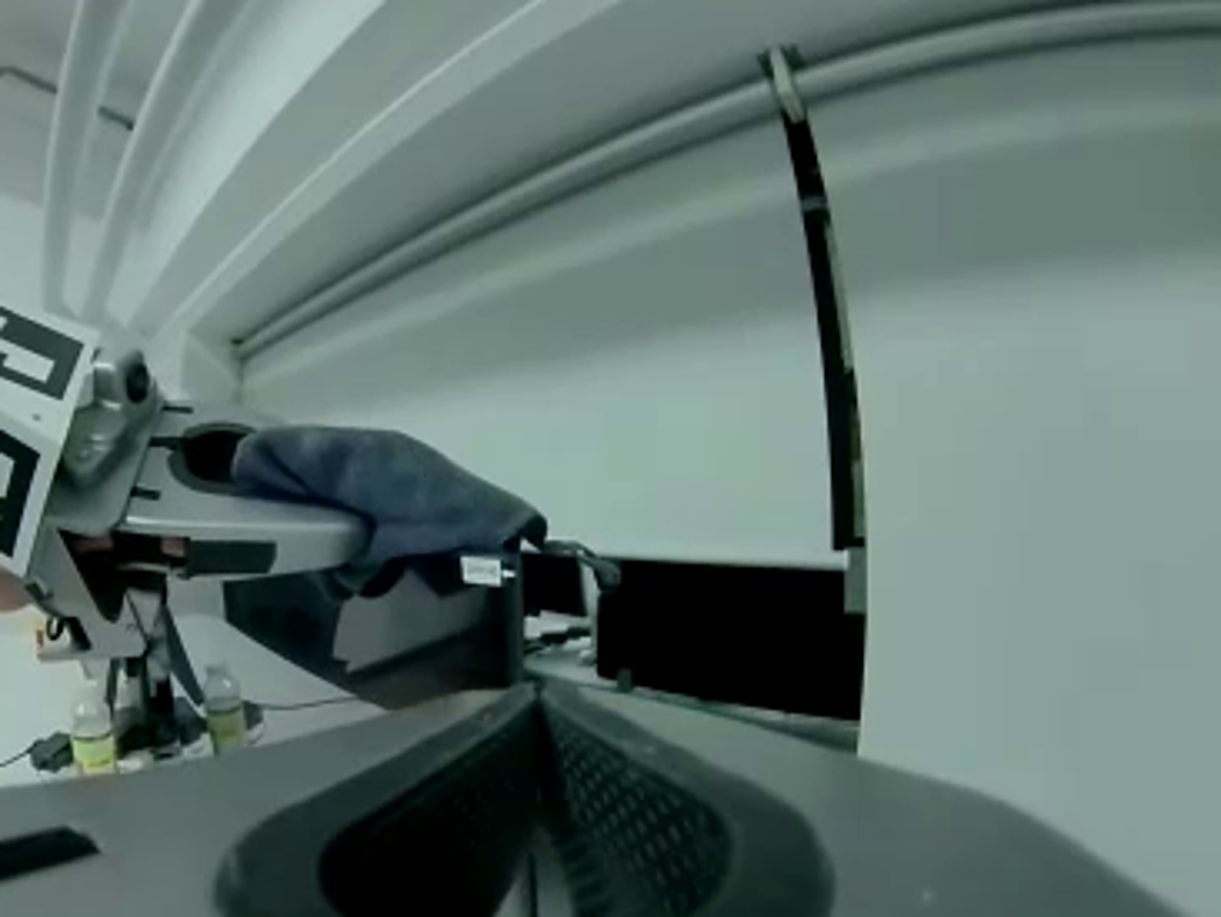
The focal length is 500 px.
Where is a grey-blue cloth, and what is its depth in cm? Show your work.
Position in the image: (422, 501)
Edges: (388, 431), (388, 565)
Span in pixels = 565 - 431 = 134 px
Real span ~ 5.9 cm
Depth = focal length * real span / span in pixels = 500 * 5.9 / 134 = 22.0 cm
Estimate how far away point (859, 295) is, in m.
0.480
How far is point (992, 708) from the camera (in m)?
0.347
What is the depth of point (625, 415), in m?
0.651
